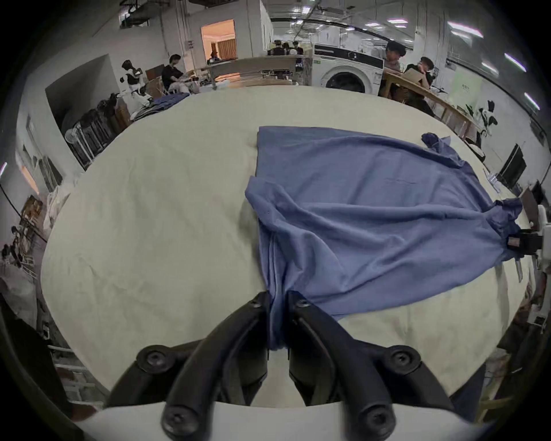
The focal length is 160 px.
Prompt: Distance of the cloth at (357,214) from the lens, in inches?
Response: about 7.3 inches

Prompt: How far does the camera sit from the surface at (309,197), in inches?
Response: about 8.3 inches

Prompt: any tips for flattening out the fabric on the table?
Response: Hold it by two corners and pull gently outward so the folds come out without dragging it off the table.

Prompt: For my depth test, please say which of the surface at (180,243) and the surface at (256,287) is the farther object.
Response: the surface at (180,243)

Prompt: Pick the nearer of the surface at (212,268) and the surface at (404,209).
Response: the surface at (212,268)

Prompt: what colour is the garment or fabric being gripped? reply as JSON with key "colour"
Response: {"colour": "blue"}

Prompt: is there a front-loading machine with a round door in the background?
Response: Yes, there's a white one with a dark round door behind the table.

